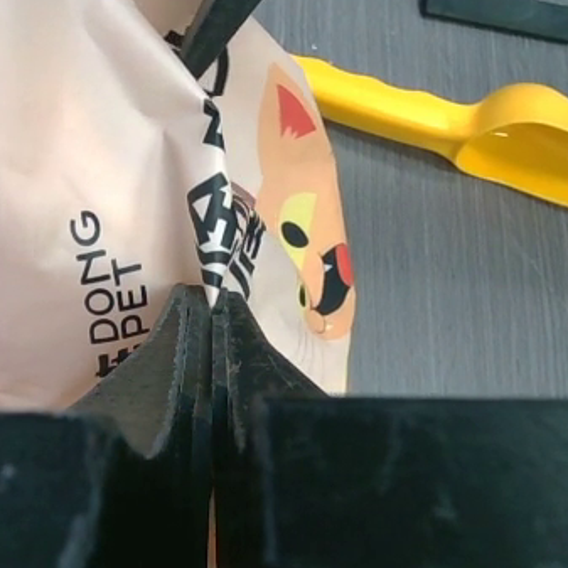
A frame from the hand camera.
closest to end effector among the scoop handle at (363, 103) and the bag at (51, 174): The bag
